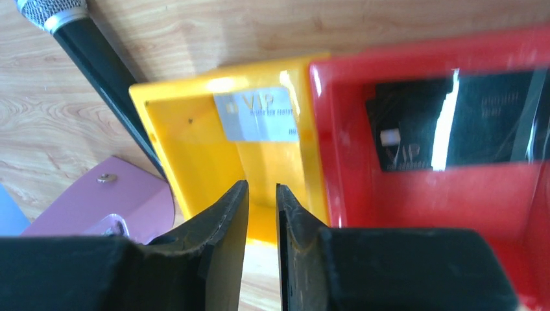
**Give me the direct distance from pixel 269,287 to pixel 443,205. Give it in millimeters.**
254 mm

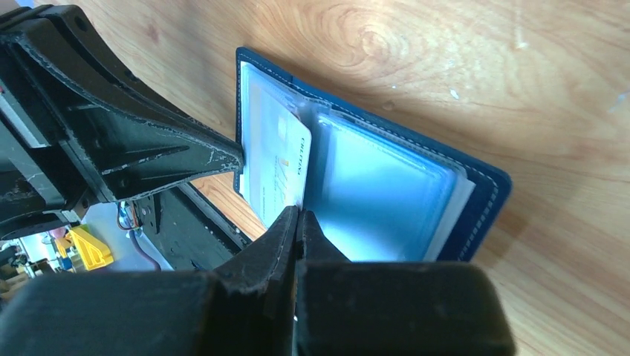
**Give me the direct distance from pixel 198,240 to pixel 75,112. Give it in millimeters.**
185 mm

